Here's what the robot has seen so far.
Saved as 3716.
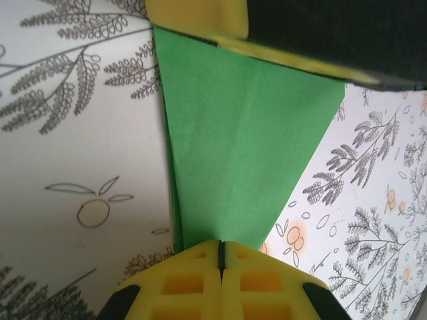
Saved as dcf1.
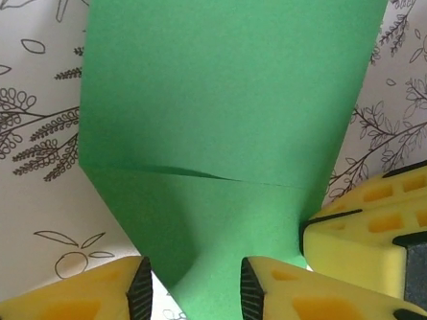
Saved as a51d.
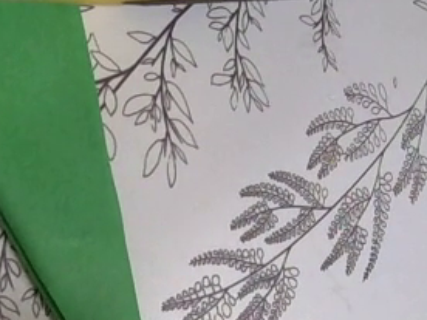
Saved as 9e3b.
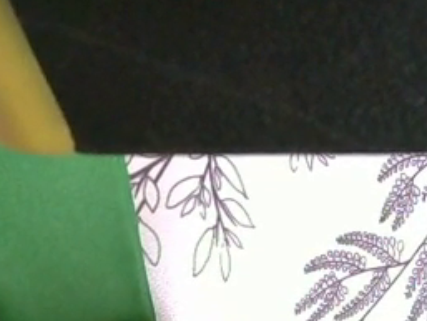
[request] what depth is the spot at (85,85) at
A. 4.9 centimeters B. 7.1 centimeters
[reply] A.
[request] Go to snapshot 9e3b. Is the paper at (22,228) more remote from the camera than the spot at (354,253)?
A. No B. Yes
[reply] A.
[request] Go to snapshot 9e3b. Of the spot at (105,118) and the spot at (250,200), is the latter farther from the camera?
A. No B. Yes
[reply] B.
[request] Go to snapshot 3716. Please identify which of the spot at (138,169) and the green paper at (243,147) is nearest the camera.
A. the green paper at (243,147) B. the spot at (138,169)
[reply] B.
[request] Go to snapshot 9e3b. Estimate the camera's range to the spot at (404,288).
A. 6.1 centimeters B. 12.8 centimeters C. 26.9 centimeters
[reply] B.
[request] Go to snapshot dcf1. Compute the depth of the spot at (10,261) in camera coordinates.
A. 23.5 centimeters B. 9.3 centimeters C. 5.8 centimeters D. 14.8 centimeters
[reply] B.
